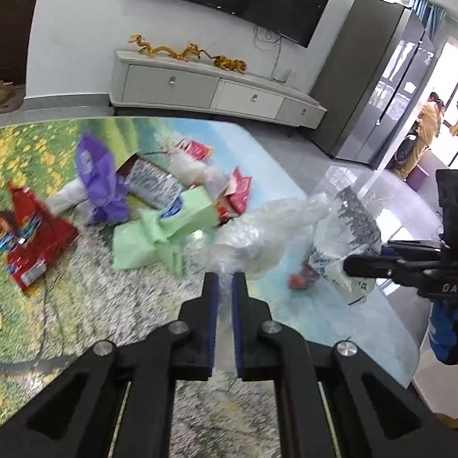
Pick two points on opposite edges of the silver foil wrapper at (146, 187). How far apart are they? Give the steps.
Real span ≈ 4.4 cm
Edge pixels: (139, 199), (160, 167)
Span in the image = √((160 - 139)² + (199 - 167)²) = 38 px
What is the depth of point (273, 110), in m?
1.770
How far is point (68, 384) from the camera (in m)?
0.047
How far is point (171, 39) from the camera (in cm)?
125.1
